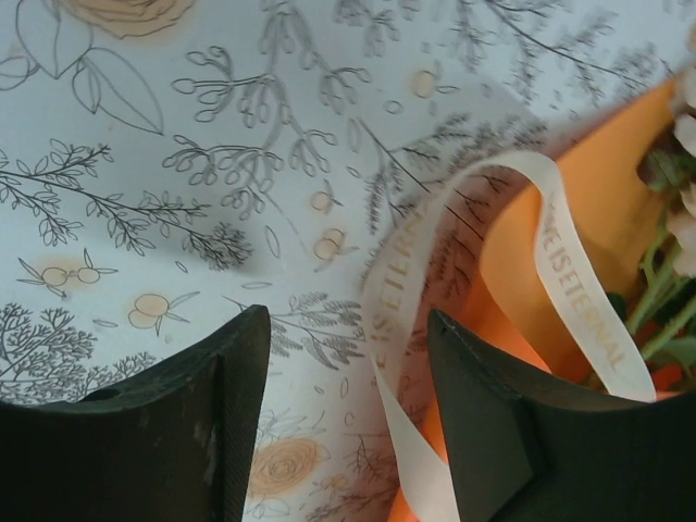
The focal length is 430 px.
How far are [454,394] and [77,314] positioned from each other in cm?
12.2

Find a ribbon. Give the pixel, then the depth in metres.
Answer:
[397,315], 0.197 metres

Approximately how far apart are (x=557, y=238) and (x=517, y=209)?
31 mm

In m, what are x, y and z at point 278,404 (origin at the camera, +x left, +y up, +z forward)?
(0.030, -0.066, 0.198)

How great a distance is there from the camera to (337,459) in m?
0.238

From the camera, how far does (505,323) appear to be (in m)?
0.172

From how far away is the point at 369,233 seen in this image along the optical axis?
171 millimetres

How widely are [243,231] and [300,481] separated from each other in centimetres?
15.7

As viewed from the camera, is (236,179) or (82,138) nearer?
(82,138)

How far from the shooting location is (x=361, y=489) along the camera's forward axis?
264 millimetres

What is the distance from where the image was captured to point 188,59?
0.118 metres

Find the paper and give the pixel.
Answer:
(609, 196)

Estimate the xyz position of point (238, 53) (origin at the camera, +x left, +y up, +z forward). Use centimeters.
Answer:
(3.0, 6.0, 12.2)

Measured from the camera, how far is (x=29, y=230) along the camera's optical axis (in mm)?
123

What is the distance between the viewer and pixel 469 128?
0.545 feet

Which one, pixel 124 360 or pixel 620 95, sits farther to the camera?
pixel 620 95

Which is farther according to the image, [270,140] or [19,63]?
[270,140]

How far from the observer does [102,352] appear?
151 millimetres

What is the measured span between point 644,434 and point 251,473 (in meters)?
0.209
